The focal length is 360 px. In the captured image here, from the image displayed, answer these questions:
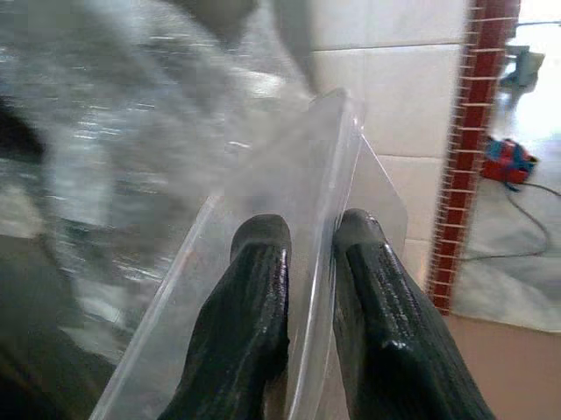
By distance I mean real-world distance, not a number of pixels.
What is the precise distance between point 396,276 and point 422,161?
0.743 meters

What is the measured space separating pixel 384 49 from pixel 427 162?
0.246 meters

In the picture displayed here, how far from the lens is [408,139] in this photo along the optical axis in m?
0.733

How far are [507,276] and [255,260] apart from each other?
3.856 ft

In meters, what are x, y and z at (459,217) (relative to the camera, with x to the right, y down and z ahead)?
(0.397, 0.027, 0.789)

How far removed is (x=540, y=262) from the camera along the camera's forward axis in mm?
1055

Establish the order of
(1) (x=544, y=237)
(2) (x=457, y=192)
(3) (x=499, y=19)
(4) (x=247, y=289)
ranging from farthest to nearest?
(1) (x=544, y=237), (2) (x=457, y=192), (3) (x=499, y=19), (4) (x=247, y=289)

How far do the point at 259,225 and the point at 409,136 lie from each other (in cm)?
71.5

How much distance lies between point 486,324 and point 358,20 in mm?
797

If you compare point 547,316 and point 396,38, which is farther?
point 547,316

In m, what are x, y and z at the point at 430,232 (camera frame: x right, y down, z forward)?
(0.353, 0.064, 0.836)

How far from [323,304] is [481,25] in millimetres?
669

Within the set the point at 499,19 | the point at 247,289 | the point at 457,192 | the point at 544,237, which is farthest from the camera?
the point at 544,237

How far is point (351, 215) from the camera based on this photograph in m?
0.093

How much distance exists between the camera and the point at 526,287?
3.236ft

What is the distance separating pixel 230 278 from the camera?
0.070 meters

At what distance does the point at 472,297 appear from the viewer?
3.207 ft

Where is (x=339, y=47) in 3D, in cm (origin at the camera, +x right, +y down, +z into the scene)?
(11.3, -30.5, 68.6)

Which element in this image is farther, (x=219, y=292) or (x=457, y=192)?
(x=457, y=192)

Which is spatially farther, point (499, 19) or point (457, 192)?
point (457, 192)

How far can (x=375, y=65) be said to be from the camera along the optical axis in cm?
68.0

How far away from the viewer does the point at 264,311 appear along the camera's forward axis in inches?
2.45

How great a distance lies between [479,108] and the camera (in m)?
0.650
